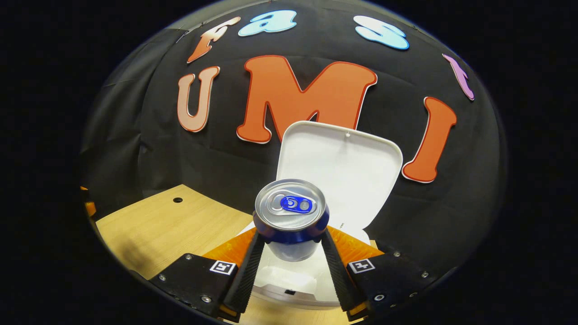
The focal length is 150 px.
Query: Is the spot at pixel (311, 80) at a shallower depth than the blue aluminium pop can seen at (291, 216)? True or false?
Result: False
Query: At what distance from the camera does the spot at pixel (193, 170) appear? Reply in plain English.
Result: It's 57.1 cm away.
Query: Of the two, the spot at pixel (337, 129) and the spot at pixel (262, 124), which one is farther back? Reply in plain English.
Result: The spot at pixel (262, 124) is deeper.
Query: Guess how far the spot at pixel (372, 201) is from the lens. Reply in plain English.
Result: The camera is 19.0 cm from the spot at pixel (372, 201).
